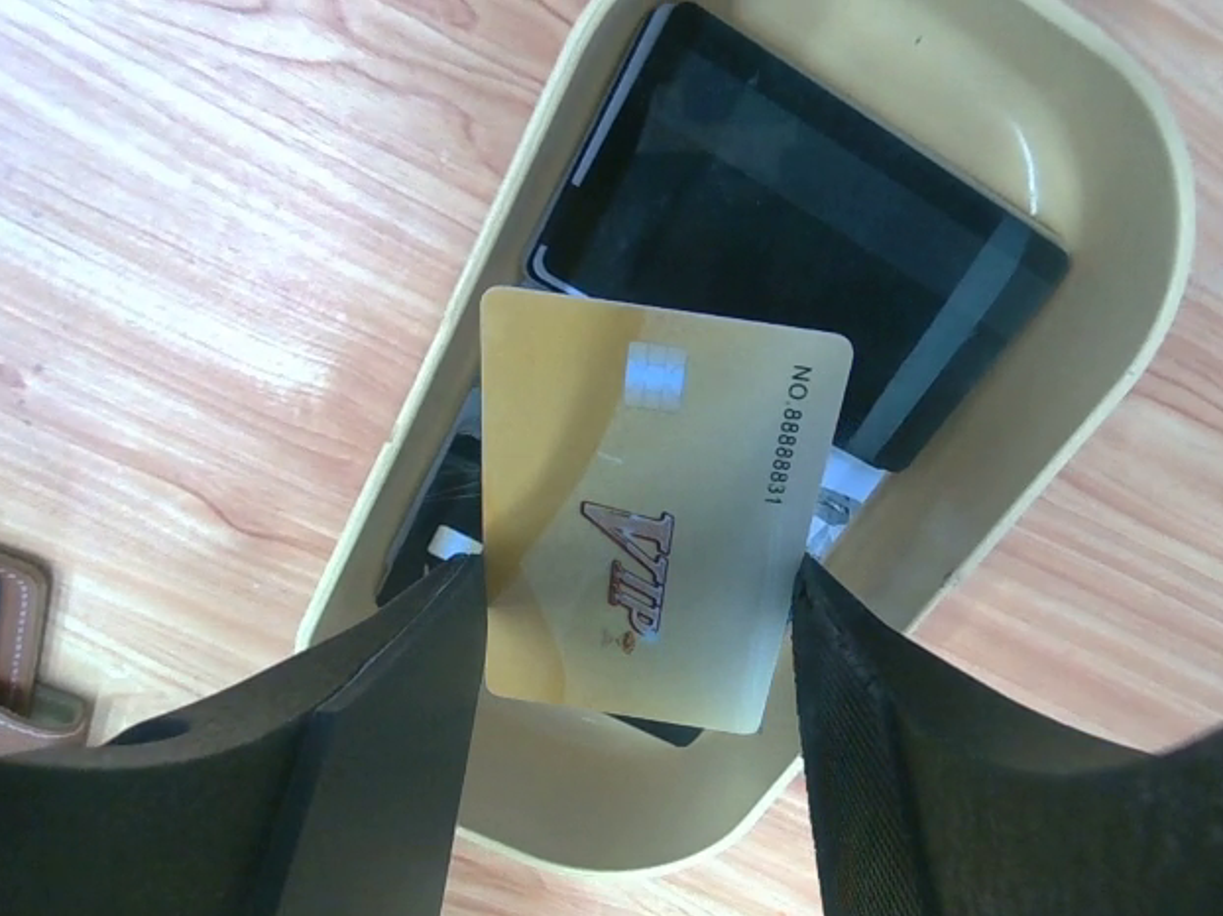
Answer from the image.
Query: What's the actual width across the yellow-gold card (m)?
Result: About 0.053 m
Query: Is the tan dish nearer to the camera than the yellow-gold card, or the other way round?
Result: The yellow-gold card
